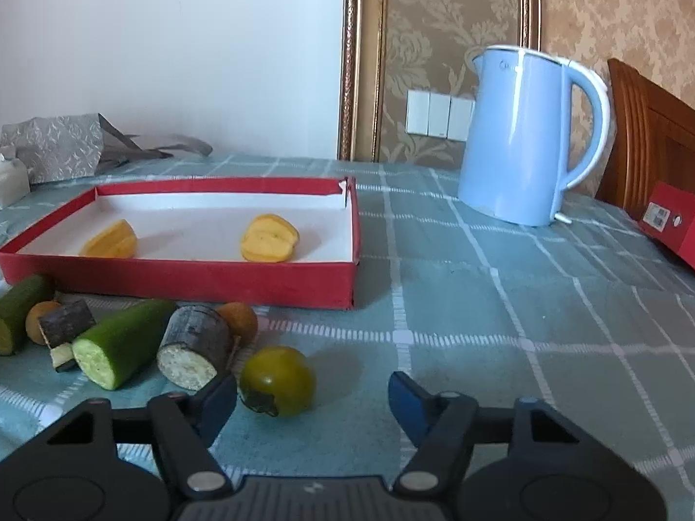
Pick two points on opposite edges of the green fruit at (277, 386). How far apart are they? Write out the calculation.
True span ≈ 3.1 cm
Edge pixels: (277, 346), (277, 415)
Apparent span = 415 − 346 = 69 px
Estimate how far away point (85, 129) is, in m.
0.51
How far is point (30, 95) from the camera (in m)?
0.74
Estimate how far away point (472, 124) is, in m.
0.43
